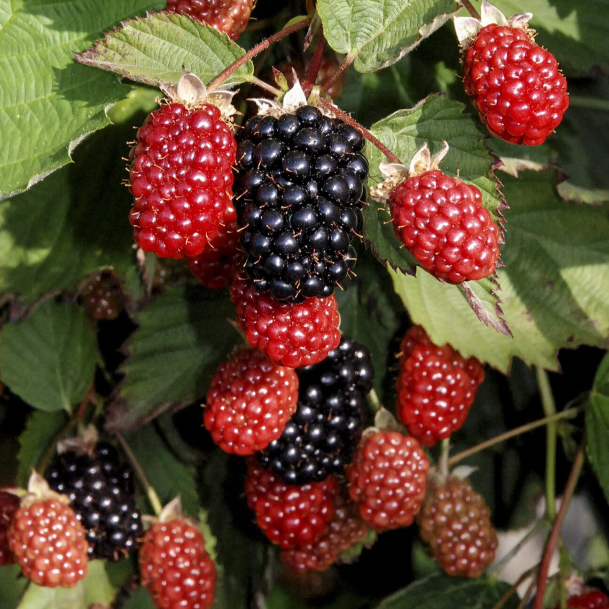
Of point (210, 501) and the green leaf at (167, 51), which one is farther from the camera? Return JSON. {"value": "point (210, 501)"}
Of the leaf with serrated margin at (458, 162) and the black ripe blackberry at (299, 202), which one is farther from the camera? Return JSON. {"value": "leaf with serrated margin"}
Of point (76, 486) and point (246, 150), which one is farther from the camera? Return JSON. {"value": "point (76, 486)"}
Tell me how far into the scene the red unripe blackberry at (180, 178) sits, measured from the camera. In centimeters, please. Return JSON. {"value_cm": 14.0}
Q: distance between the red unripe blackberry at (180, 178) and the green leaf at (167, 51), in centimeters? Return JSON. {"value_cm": 2.2}
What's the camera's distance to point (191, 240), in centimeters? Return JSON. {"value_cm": 14.2}
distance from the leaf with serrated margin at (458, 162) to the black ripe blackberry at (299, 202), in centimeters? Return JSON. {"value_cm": 3.3}
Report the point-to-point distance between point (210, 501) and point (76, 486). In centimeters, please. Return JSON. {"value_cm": 3.3}
